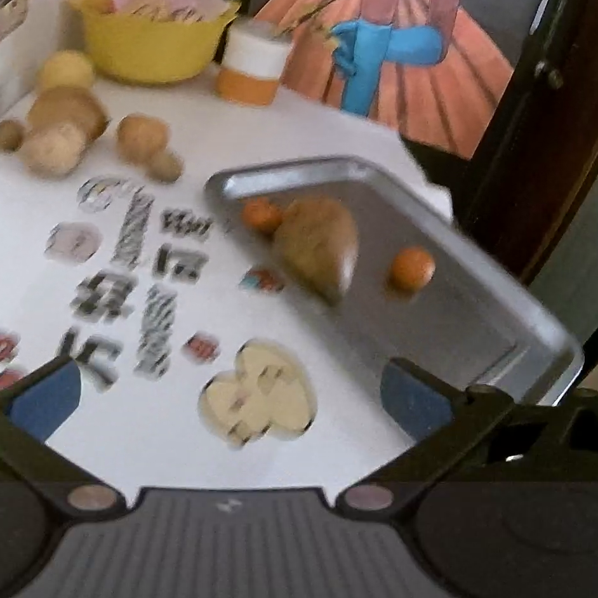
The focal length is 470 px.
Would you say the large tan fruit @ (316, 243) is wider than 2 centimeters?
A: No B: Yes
B
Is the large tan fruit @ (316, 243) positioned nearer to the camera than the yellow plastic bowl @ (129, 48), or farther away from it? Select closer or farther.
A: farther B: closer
B
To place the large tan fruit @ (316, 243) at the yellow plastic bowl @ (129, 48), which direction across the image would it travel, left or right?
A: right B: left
B
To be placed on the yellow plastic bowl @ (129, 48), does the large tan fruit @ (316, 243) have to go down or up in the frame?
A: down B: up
B
